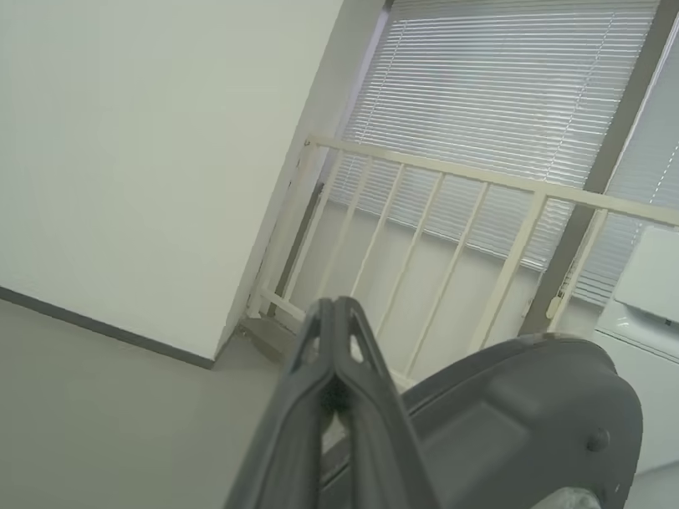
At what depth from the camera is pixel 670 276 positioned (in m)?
0.420

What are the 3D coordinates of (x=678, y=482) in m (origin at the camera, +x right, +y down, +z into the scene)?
(0.324, 0.219, 0.379)

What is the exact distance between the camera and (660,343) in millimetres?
408

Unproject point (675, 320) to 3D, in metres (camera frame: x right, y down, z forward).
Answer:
(0.340, 0.067, 0.404)

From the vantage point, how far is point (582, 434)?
0.692 feet

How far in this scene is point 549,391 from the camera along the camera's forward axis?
18.7 centimetres

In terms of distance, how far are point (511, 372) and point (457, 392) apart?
0.031 metres

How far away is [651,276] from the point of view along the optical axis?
429 mm

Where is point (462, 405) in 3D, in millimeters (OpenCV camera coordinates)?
(52, 64, 173)

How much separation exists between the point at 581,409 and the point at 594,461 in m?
0.063

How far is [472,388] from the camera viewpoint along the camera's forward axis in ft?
0.573

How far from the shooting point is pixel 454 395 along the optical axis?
171 mm

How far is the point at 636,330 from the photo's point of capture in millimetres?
422

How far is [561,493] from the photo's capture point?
0.221 metres
